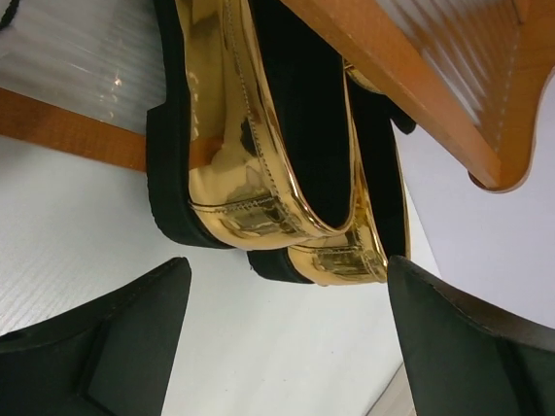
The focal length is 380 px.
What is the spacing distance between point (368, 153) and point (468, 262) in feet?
1.394

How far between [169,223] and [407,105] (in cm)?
13.2

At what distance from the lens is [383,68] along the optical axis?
129mm

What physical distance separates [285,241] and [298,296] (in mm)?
197

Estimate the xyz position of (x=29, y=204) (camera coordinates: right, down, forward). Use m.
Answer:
(-0.125, -0.002, 0.192)

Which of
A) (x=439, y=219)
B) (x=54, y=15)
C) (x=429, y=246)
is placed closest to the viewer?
(x=54, y=15)

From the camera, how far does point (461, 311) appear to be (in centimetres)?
8.6

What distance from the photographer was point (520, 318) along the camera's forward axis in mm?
81

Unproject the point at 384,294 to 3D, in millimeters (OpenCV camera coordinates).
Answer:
(145, 118, 508)

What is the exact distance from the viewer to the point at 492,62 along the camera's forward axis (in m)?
0.249

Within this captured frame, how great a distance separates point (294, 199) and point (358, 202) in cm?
6.8

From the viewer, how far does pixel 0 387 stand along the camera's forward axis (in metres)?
0.054

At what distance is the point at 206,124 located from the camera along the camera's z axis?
0.574 feet

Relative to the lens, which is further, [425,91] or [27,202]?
[27,202]

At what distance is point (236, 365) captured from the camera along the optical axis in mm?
312

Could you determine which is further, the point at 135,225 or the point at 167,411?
the point at 167,411

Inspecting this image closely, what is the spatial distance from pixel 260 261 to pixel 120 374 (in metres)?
0.175

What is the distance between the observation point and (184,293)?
0.142 m

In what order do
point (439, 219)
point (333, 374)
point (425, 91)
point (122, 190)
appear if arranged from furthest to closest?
1. point (439, 219)
2. point (333, 374)
3. point (122, 190)
4. point (425, 91)

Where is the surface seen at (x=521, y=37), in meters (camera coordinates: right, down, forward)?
(0.181, -0.127, 0.279)

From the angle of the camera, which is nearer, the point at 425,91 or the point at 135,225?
the point at 425,91

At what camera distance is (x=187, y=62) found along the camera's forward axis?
180 mm

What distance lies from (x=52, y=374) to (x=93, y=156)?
0.149 metres
